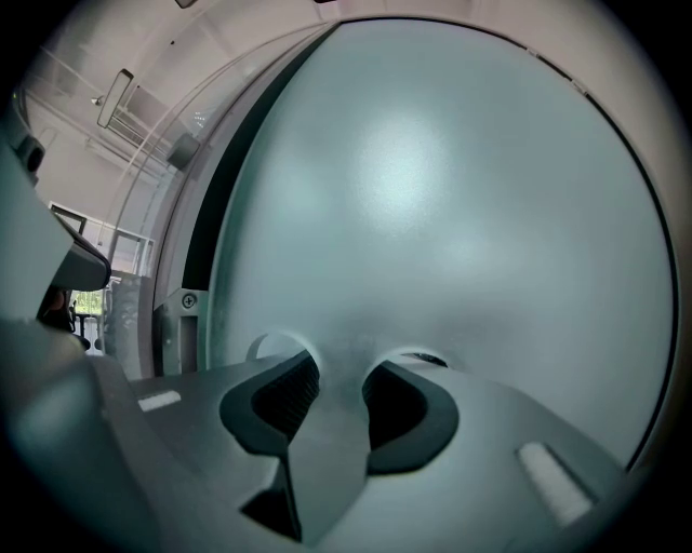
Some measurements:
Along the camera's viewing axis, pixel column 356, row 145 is 106 millimetres out.
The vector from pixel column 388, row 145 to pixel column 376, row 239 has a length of 76 millimetres.
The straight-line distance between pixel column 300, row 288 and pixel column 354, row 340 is 48 millimetres.
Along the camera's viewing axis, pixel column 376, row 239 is 100 millimetres out.
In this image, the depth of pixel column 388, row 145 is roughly 103 millimetres.
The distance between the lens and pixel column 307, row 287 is 104 millimetres.
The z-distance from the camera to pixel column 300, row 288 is 104 millimetres.
